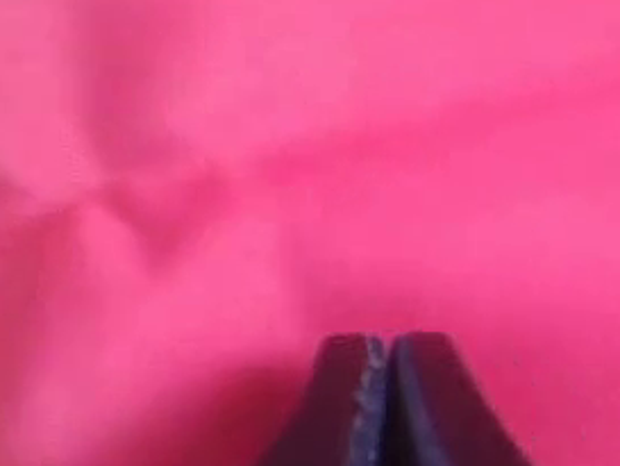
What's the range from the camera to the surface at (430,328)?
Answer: 13.3 centimeters
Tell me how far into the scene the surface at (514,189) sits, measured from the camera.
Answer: 13.8 centimeters
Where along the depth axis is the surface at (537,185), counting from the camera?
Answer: 13.8 centimeters
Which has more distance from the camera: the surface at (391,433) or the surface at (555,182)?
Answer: the surface at (555,182)
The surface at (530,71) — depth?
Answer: 14.2 centimeters
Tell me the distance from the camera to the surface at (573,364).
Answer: 13.0 centimeters
